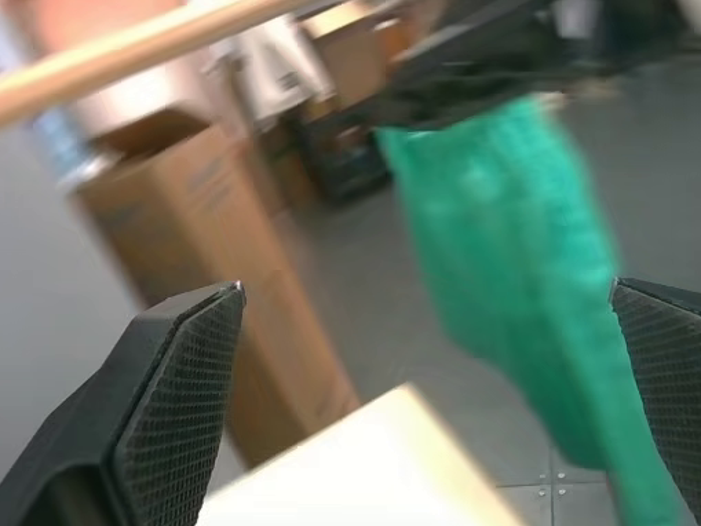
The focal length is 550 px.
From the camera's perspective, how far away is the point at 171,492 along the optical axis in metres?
0.07

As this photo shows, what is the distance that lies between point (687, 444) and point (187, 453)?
0.07m

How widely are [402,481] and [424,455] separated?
0.94 inches

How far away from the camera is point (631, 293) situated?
9.6 centimetres

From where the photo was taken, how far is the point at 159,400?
0.233 ft

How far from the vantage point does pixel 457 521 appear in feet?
1.04

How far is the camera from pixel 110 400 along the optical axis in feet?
0.22

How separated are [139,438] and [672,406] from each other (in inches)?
3.09

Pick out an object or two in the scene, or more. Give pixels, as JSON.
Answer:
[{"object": "shorts", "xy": [517, 249]}]

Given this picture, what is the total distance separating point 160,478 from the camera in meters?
0.07

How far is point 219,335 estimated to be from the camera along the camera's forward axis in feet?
0.31

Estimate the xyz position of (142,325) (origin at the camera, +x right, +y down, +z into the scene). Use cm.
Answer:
(-3.0, 0.9, 8.1)

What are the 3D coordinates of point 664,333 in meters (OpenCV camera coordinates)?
(0.051, 0.012, 0.085)

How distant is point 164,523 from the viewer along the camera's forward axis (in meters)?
0.07

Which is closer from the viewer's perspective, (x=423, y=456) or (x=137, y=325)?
(x=137, y=325)
